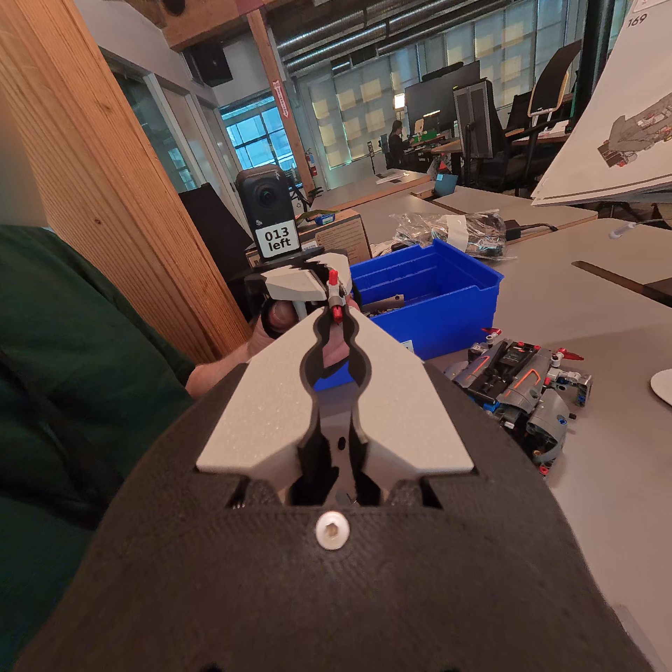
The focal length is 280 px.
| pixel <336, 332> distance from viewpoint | 255 millimeters |
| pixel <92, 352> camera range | 261 millimeters |
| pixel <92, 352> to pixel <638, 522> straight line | 464 millimeters |
